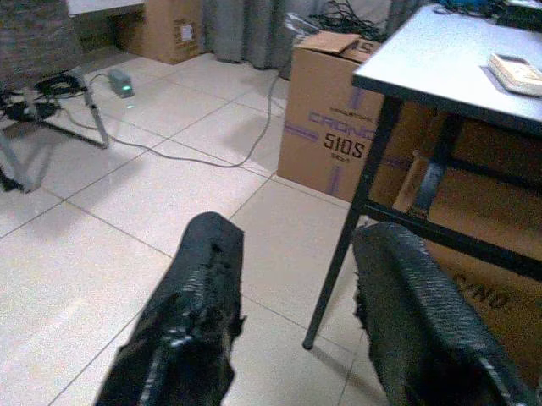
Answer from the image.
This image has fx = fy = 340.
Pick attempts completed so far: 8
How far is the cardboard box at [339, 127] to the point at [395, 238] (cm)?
113.6
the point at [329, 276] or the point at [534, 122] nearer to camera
point at [534, 122]
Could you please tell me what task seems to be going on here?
No clear task; the gripper is open and empty
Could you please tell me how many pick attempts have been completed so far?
8 pick attempts
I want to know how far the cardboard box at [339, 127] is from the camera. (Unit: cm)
116.6
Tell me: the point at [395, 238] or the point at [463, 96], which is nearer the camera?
point at [395, 238]
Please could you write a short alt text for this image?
An open dark gripper above a tiled floor near a table and cardboard boxes.
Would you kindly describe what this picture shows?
Two dark gripper fingers point out over a pale tiled floor, with cardboard boxes, a white-topped table with dark legs, and a cable running across the tiles.
